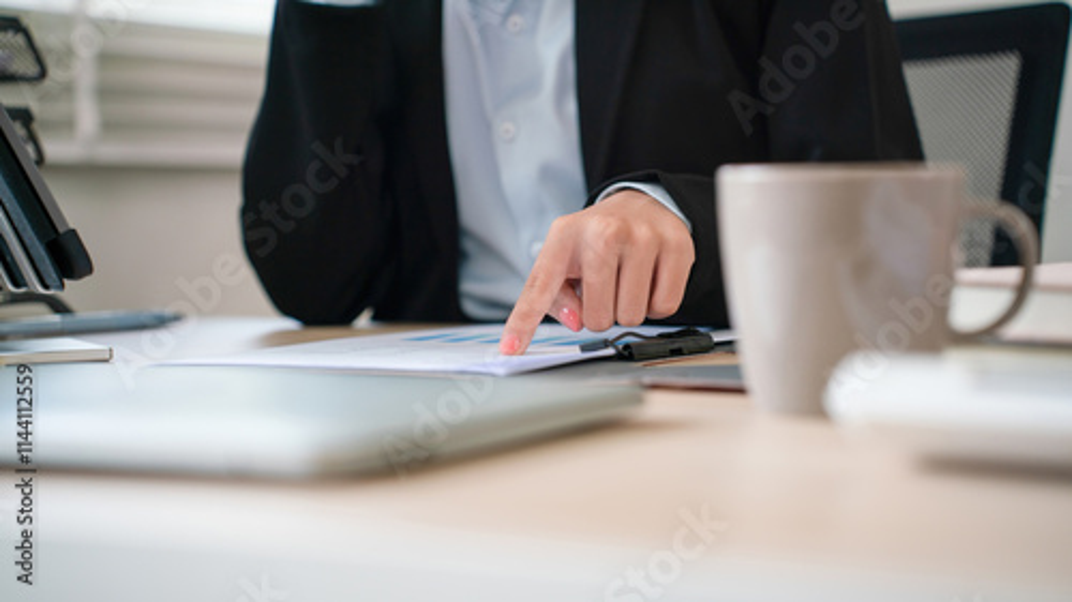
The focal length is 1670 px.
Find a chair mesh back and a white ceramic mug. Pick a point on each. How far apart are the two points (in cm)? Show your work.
Chair mesh back: pixel (968, 127), depth ≈ 155.5 cm
White ceramic mug: pixel (845, 266), depth ≈ 63.8 cm
Offset in the image plane ≈ 32.1 cm
Depth offset = 155.5 - 63.8 = 91.7 cm
Total distance = √(offset in the image plane² + depth offset²) = √(32.1² + 91.7²) = 97.2 cm
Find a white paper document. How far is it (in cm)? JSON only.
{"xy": [436, 350], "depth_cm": 88.5}
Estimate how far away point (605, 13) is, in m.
1.380
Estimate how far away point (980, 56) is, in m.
1.530
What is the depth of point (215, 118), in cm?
198.8
